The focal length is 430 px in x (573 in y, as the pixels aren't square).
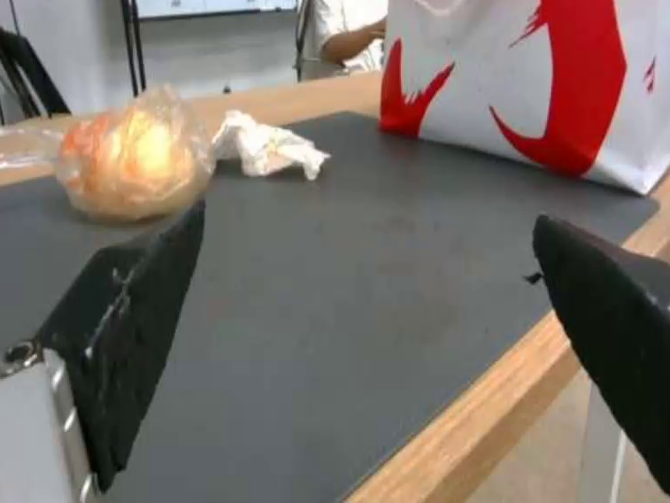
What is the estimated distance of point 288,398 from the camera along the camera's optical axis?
0.190 metres

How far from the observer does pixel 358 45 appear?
6.499 feet

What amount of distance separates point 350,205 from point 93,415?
0.284 m

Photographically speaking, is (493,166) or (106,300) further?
(493,166)

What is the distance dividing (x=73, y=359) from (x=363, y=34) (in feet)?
6.669

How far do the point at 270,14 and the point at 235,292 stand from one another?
315.4cm

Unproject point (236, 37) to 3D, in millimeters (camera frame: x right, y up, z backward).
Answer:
(-699, 1145, -3012)

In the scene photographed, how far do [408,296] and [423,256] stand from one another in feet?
0.139

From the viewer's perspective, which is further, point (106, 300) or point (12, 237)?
point (12, 237)

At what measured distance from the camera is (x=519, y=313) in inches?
9.36

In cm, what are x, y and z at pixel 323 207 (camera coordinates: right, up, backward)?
(-0.9, 2.7, -34.7)

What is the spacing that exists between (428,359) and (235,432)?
92mm

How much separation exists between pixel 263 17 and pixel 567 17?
3.068 metres

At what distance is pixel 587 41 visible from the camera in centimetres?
33.5

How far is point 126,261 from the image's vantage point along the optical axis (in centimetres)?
9.4

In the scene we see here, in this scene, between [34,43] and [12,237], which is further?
[34,43]

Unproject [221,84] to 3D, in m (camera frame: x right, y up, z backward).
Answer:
(-0.813, 0.902, -3.050)

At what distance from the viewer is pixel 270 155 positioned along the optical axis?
392mm

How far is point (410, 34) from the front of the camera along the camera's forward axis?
1.482 ft

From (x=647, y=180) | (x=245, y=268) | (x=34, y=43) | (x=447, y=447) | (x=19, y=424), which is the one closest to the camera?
(x=19, y=424)

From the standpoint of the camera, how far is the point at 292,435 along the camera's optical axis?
174mm

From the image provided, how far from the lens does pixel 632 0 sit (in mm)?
313

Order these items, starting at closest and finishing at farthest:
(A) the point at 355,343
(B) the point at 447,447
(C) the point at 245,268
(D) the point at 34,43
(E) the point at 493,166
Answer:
(B) the point at 447,447, (A) the point at 355,343, (C) the point at 245,268, (E) the point at 493,166, (D) the point at 34,43
